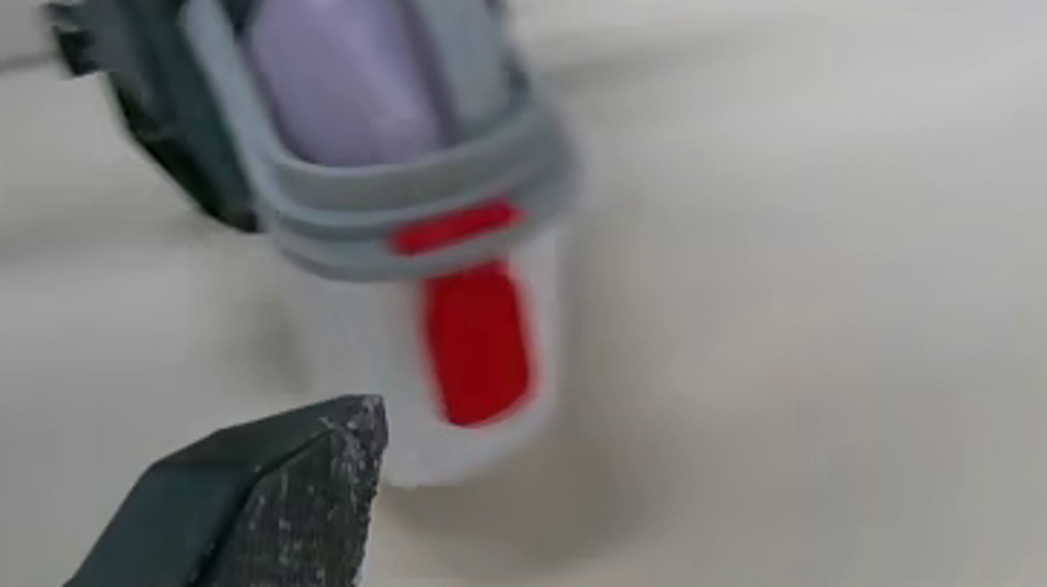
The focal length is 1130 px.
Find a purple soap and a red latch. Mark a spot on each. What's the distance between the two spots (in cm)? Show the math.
Purple soap: at (332, 38), depth ~ 16.3 cm
Red latch: at (478, 346), depth ~ 16.7 cm
Gap in the image plane ~ 4.9 cm
Depth gap = 16.7 - 16.3 = 0.4 cm
Straight-line distance = sqrt(gap in the image plane**2 + depth gap**2) = sqrt(4.9**2 + 0.4**2) = 4.9 cm
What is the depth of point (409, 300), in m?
0.161
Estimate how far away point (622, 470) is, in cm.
21.2
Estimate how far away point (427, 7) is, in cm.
16.4
